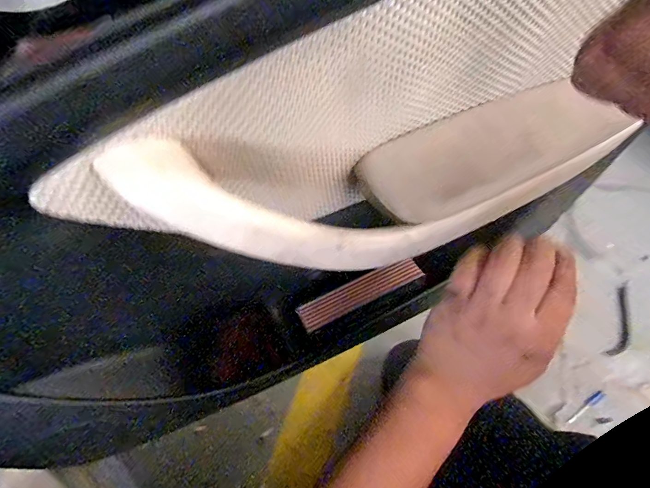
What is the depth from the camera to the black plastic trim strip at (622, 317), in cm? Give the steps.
Opposite edges: (626, 281), (612, 356)
Real size across the view ~ 21.5 cm
Apparent size = sqrt((626 - 612)**2 + (356 - 281)**2) = 76 px
Focal length ~ 360 px
Depth = focal length * real size / apparent size = 360 * 21.5 / 76 = 101.8 cm
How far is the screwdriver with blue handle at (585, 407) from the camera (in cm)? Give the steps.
Opposite edges: (566, 422), (603, 392)
Real size across the view ~ 12.0 cm
Apparent size = sqrt((603 - 566)**2 + (422 - 392)**2) = 48 px
Depth = focal length * real size / apparent size = 360 * 12.0 / 48 = 90.0 cm
